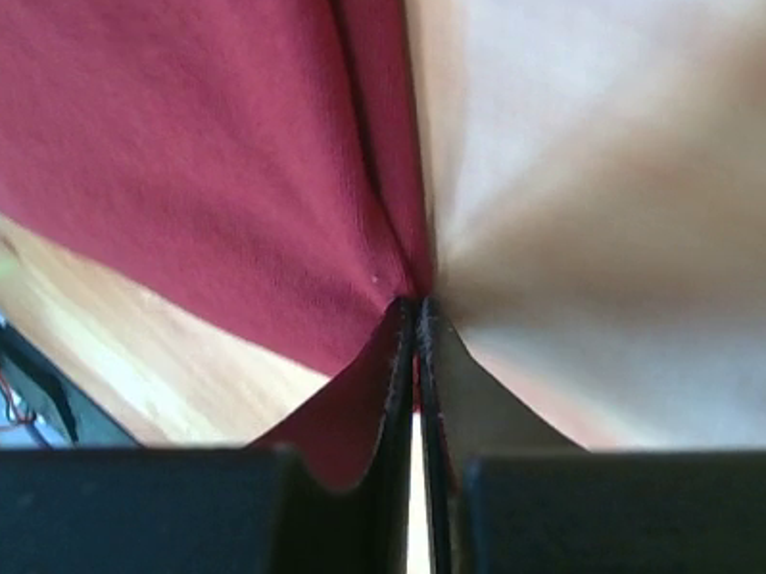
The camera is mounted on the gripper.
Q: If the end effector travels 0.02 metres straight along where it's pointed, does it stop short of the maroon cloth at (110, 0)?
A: yep
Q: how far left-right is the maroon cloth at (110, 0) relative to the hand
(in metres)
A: left by 0.064 metres
